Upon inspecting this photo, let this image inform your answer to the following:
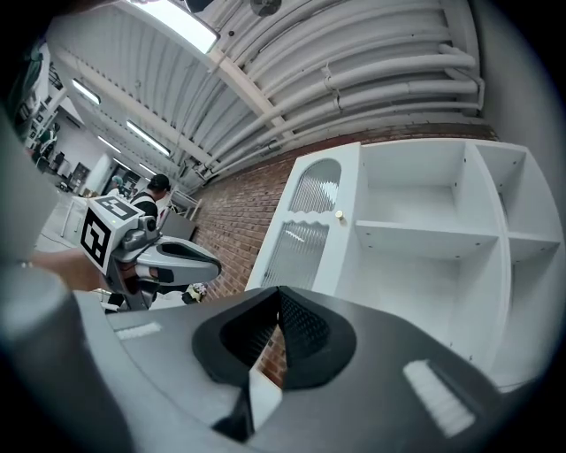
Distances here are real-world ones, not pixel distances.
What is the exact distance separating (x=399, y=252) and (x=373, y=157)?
0.368m

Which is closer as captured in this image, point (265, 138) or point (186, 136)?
point (265, 138)

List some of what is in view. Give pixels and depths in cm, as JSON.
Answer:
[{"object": "knob", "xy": [340, 215], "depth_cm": 32.9}]

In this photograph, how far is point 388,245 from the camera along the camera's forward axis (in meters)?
0.360

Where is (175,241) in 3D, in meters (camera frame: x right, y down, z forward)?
(-0.170, 0.030, 0.188)

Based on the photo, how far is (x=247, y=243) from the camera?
1.111 metres

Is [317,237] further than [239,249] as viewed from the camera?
No

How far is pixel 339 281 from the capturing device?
28.3 cm

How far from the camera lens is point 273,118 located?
1.026 meters

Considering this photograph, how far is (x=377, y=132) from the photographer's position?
75.3cm

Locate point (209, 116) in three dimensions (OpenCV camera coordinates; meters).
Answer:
(-1.085, -1.659, 1.611)

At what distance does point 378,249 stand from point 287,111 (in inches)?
46.13

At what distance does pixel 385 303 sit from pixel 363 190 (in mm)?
414

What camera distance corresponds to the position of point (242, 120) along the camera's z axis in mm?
1573

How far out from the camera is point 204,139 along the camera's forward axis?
2157 mm

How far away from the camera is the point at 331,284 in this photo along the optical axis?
0.289m

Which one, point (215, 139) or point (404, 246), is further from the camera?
point (215, 139)

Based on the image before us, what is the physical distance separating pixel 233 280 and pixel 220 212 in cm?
108.6
